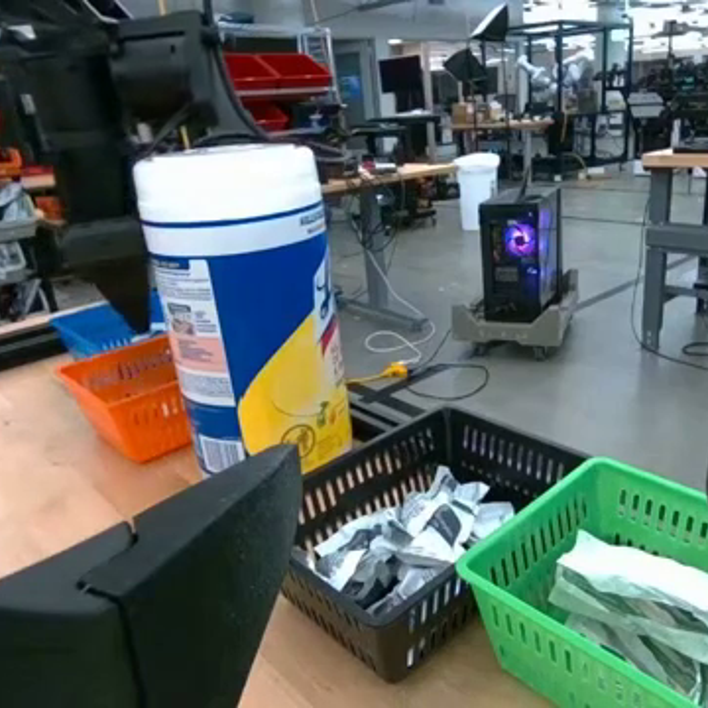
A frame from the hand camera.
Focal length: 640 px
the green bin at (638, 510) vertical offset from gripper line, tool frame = Down by 5.0 inches.
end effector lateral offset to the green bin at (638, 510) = Right by 3.4 inches.
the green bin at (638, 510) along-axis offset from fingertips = 6.8 inches.
